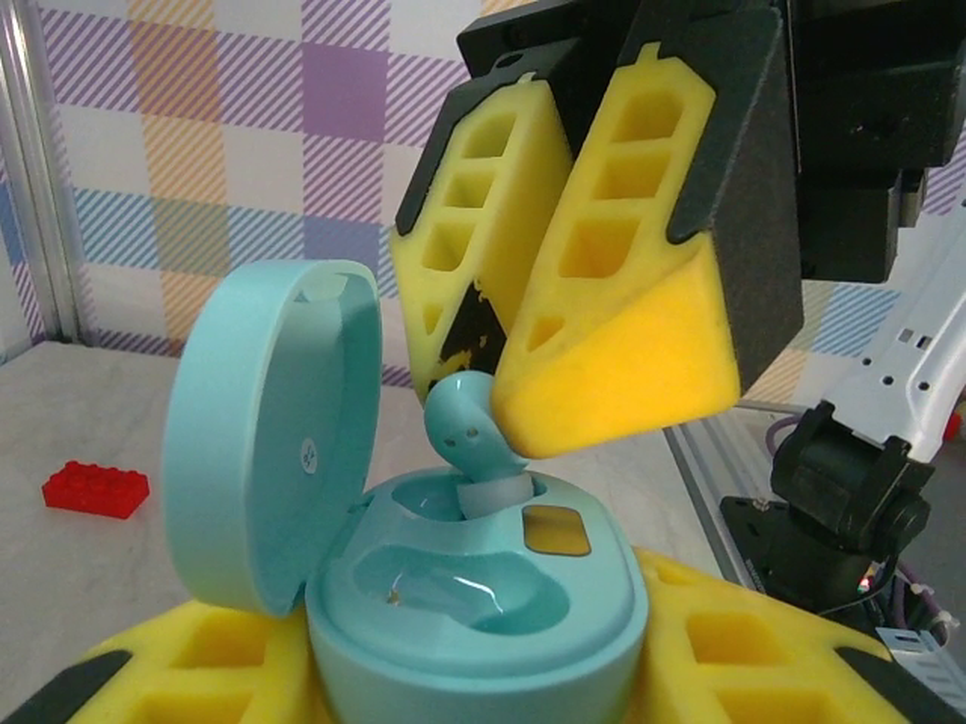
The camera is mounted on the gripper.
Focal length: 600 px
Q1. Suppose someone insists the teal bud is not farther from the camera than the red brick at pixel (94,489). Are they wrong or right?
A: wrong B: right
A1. B

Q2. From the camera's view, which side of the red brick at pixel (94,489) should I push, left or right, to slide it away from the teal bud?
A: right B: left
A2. A

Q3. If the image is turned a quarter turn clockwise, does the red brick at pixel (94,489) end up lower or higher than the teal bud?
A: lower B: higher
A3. B

